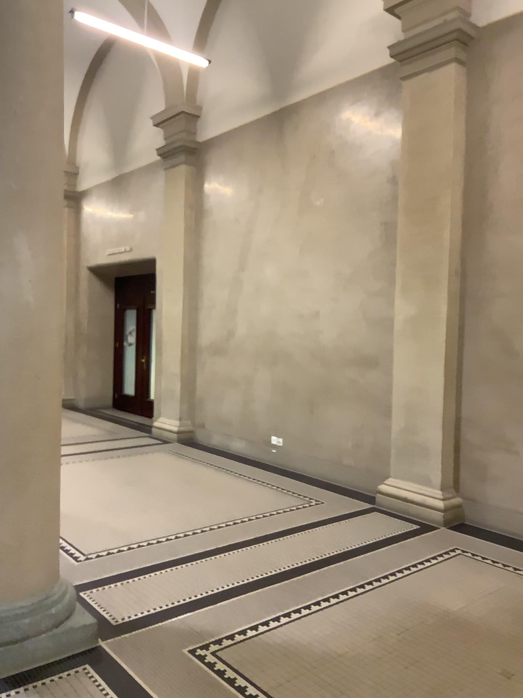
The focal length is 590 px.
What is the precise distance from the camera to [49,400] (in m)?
2.89

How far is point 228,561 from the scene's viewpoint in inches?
157

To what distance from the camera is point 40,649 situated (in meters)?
2.79

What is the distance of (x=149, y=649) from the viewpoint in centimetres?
291

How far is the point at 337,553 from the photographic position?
4.20 meters

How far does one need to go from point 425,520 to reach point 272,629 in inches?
90.5

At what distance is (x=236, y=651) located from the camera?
9.55 feet

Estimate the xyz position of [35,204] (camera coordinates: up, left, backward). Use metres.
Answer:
(0.65, 1.07, -2.79)

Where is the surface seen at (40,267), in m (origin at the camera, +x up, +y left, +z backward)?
(0.36, 1.06, -2.82)

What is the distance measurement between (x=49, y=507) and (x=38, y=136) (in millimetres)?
1811

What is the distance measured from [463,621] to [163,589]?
1.74 m

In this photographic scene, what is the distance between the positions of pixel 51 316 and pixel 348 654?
2.23m

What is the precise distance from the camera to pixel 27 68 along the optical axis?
2.76 m

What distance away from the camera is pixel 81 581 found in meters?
3.63

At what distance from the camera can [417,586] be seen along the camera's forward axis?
3.70 m

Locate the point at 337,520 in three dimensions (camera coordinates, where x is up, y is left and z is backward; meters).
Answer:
(-1.52, -0.66, -4.96)
